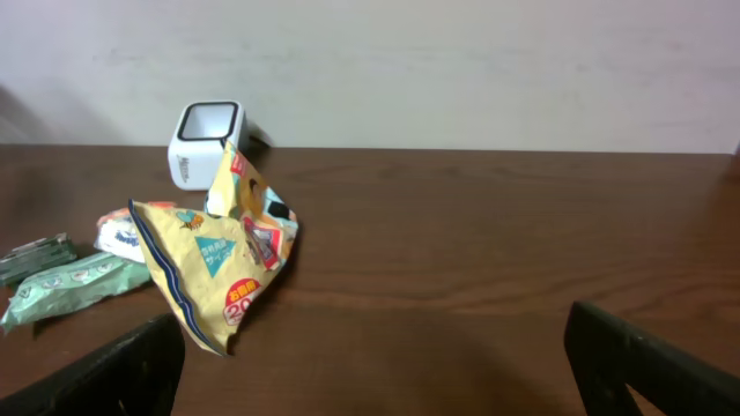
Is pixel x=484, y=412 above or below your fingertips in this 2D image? below
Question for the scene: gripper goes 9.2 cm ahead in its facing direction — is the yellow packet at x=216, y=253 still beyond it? yep
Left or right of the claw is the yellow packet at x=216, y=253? left
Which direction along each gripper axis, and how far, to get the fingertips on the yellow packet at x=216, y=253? left: 10.9 cm / down: 7.2 cm / forward: 15.9 cm
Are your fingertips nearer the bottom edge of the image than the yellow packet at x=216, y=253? yep
